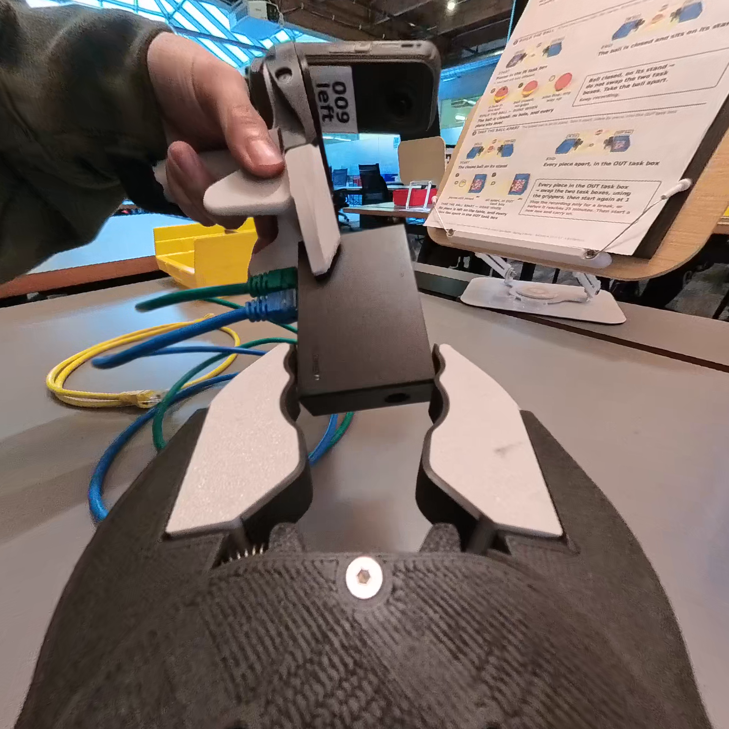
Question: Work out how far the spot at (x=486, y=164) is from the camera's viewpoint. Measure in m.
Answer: 0.444 meters

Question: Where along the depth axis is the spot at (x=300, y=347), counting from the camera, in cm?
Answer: 12.2 centimeters

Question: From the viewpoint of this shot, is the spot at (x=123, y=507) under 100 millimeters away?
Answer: Yes

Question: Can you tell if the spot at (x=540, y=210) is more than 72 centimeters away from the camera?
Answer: No

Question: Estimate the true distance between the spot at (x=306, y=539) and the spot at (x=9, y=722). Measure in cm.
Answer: 12.5 centimeters

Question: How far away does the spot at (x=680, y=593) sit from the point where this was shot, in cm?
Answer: 15.1 centimeters

